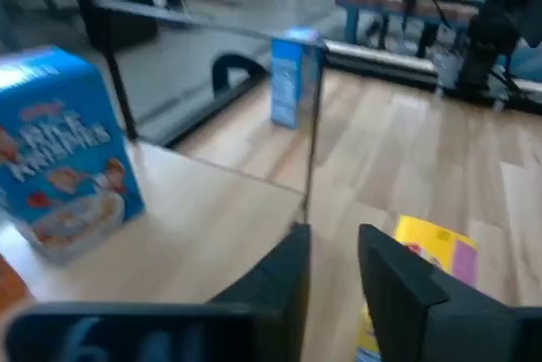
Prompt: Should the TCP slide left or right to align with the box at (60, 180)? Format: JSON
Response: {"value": "left"}

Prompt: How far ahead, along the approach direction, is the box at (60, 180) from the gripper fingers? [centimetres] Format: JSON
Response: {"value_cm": 9.1}

